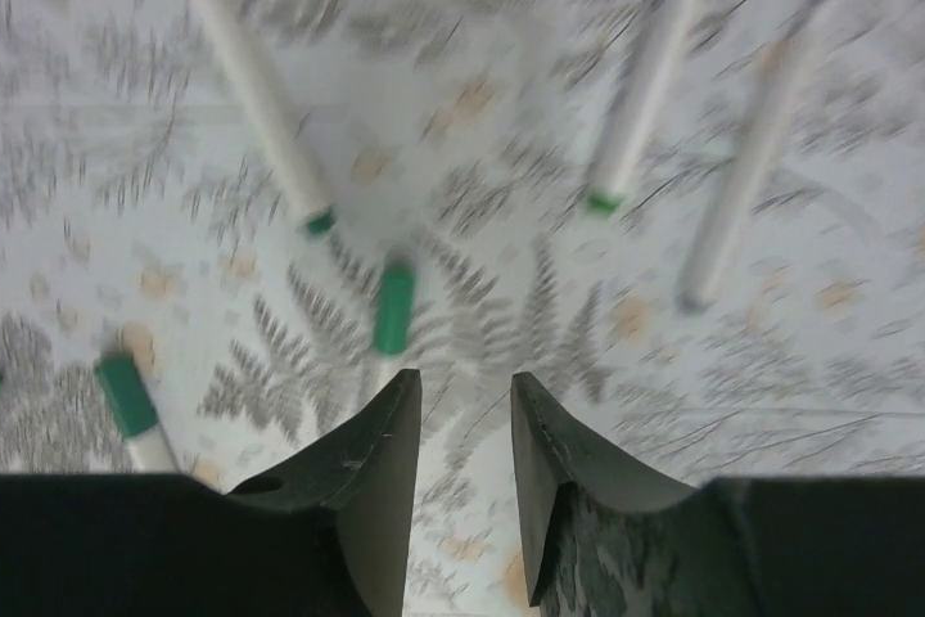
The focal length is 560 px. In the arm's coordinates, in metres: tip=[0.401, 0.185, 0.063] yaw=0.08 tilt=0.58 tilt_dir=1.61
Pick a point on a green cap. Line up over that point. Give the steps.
Green cap: pixel (117, 372)
Where the gripper would land: (464, 317)
Gap right in the picture ~ -0.128 m
Gap up in the picture ~ -0.017 m
Picture right, in the arm's axes = (cos(yaw), sin(yaw)) = (cos(0.08), sin(0.08)) = (0.997, 0.080)
Picture up, in the arm's axes = (-sin(yaw), cos(yaw)) = (-0.080, 0.997)
Move = gap right * picture right + gap up * picture up = -0.128 * (0.997, 0.080) + (-0.017) * (-0.080, 0.997) = (-0.126, -0.027) m
New position = tip + move = (0.401, 0.185) + (-0.126, -0.027) = (0.275, 0.158) m
Length of the move = sqrt((-0.126)**2 + (-0.027)**2) = 0.129 m
Lined up to begin with (within 0.02 m)? 0.129 >= 0.02, so no
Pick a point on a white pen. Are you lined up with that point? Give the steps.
White pen: pixel (253, 76)
Where the gripper would land: (464, 317)
Gap right in the picture ~ -0.065 m
Gap up in the picture ~ 0.083 m
Picture right, in the arm's axes = (cos(yaw), sin(yaw)) = (cos(0.08), sin(0.08)) = (0.997, 0.080)
Picture up, in the arm's axes = (-sin(yaw), cos(yaw)) = (-0.080, 0.997)
Move = gap right * picture right + gap up * picture up = -0.065 * (0.997, 0.080) + 0.083 * (-0.080, 0.997) = (-0.071, 0.078) m
New position = tip + move = (0.401, 0.185) + (-0.071, 0.078) = (0.330, 0.263) m
Length of the move = sqrt((-0.071)**2 + 0.078**2) = 0.105 m
Lined up (within 0.02 m)? 0.105 >= 0.02, so no
